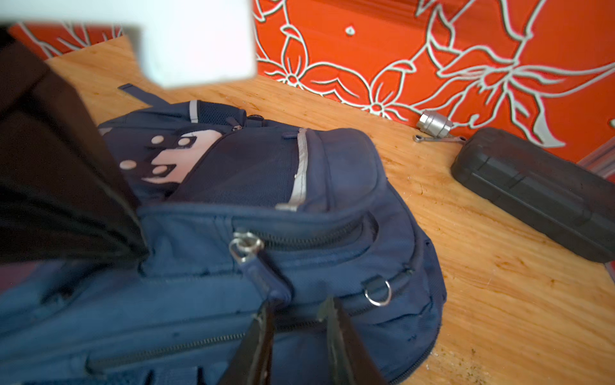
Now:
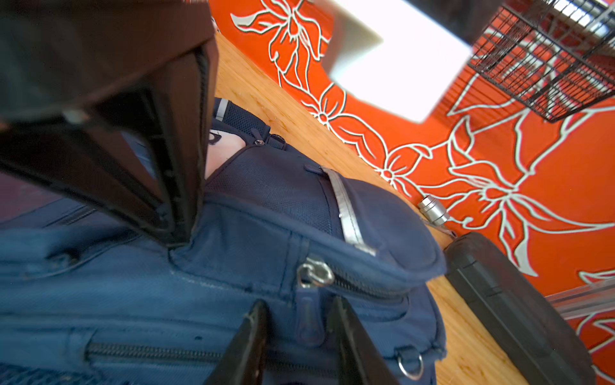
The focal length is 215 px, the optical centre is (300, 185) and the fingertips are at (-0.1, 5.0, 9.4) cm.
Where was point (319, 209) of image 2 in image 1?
[279, 177]
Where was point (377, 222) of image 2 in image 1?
[334, 169]
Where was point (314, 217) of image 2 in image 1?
[272, 186]
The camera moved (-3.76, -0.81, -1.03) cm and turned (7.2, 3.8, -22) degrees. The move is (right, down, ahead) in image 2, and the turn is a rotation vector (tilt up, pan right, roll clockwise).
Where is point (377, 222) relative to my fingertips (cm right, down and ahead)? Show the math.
In image 1: (334, 169)
Lens distortion: small
With the camera's turn undone = (334, 169) rotated by (-7.2, -3.8, 22) degrees = (318, 207)
Shift in x = 318 - 377 = -59 px
Pixels from centre = 318 - 300 = 18 px
Depth = (focal length * move right - pixels from centre * move ahead) / shift = (215 * (-3.76) - 18 * (-1.03)) / (-59) = (-808.4 - (-18.54)) / (-59) = -789.86 / (-59) = 13.4 cm
Right of the camera = (x - centre x) * depth / focal length = (377 - 300) * 13.4 / 215 = 4.8 cm
Down from the camera = (y - centre y) * depth / focal length = (222 - 185) * 13.4 / 215 = 2.3 cm
Offset = (right, down, depth) - fingertips = (4.8, 2.3, 13.4) - (-0.1, 5.0, 9.4) = (4.9, -2.7, 4.0) cm
Is that point where the fingertips would close? no
